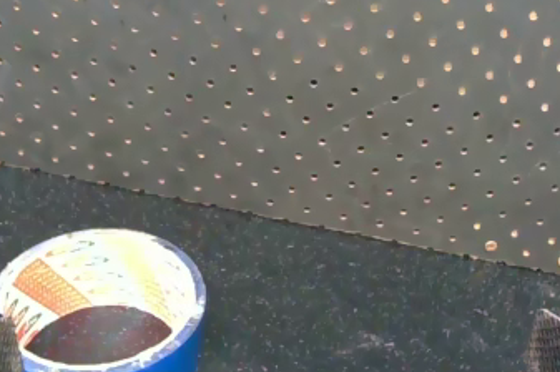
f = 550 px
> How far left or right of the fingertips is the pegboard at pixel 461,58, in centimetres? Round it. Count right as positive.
11
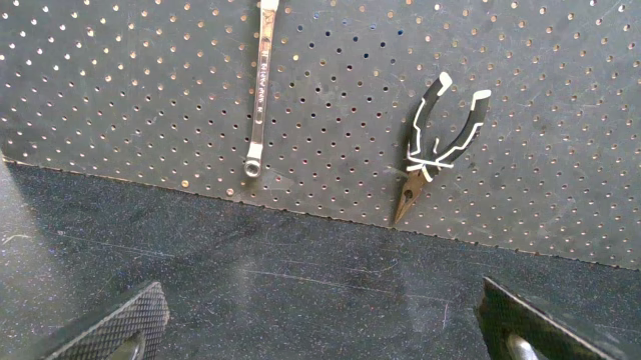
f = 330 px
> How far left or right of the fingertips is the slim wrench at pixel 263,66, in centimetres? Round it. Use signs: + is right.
-6
